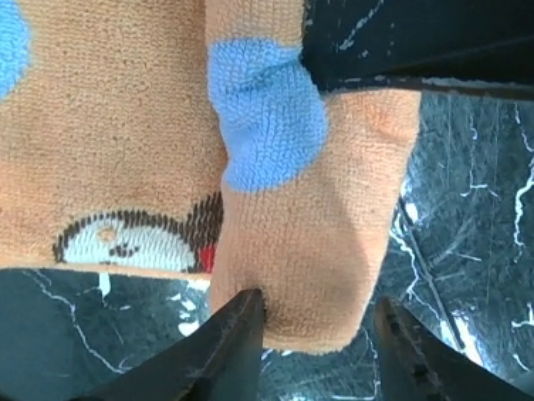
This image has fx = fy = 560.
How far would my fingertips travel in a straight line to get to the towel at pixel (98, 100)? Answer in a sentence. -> Measured from the fingertips, the towel is 81 mm away.
